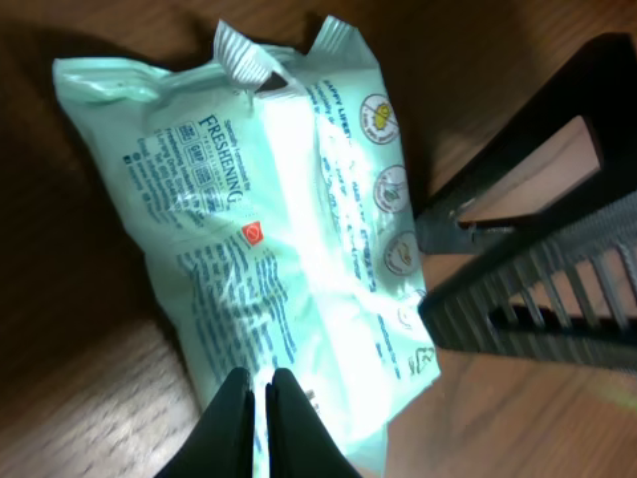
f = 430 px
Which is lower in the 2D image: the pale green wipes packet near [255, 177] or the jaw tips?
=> The jaw tips are lower in the 2D image.
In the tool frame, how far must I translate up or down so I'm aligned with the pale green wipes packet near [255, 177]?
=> Shift 41 mm up.
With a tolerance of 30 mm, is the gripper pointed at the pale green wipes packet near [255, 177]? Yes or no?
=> No.
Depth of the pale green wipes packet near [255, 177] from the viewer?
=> It's about 100 mm away.
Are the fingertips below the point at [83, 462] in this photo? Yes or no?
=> No.
